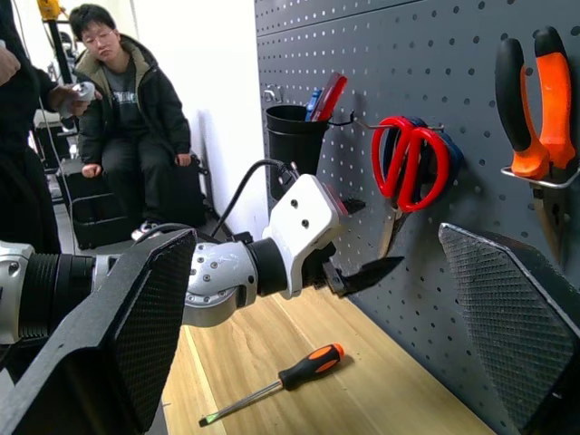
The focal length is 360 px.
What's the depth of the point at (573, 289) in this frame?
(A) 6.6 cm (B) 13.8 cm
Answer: (A)
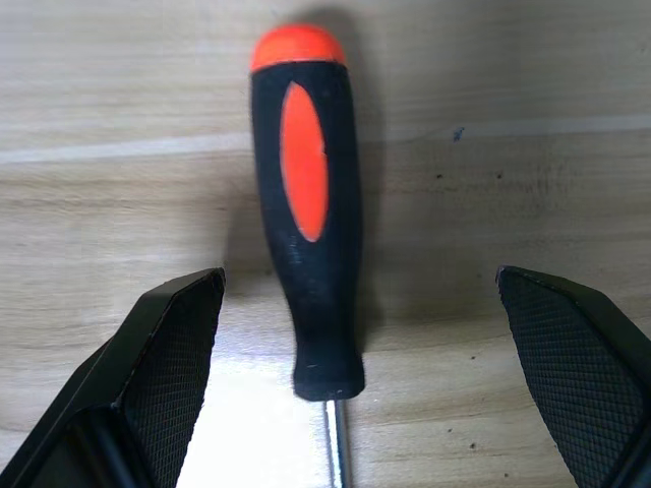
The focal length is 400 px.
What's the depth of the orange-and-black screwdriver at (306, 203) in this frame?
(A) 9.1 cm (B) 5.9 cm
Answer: (A)
